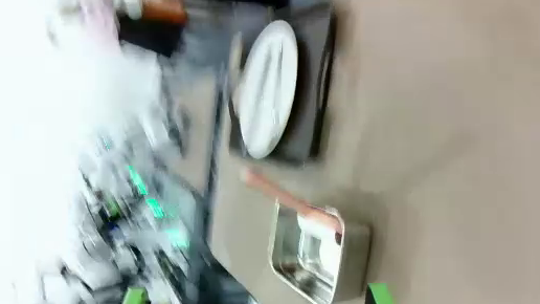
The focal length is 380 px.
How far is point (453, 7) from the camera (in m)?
0.365
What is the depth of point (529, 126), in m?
0.287
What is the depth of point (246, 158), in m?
0.890
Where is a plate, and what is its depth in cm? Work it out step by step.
Location: (270, 69)
Edges: (256, 158), (279, 20)
Apparent size = sqrt((279 - 256)**2 + (158 - 20)**2) = 140 px
Physical size ~ 29.8 cm
Distance = focal length * physical size / apparent size = 380 * 29.8 / 140 = 80.9 cm
